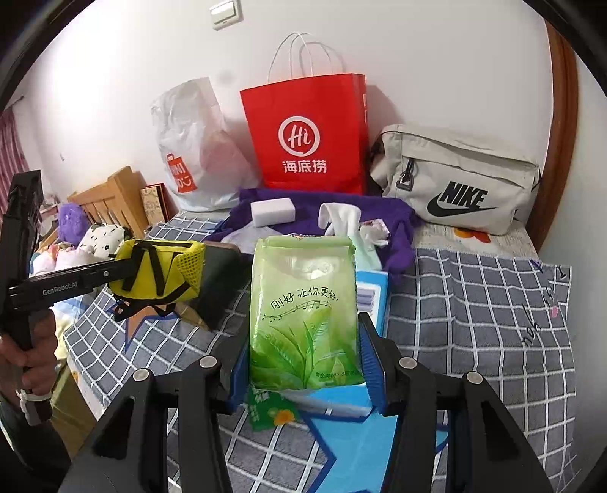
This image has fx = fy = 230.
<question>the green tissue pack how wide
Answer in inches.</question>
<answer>1.8 in.</answer>
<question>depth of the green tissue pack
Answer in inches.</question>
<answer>3.7 in.</answer>
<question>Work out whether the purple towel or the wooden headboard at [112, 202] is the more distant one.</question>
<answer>The wooden headboard.</answer>
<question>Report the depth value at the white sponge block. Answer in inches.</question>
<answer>16.8 in.</answer>
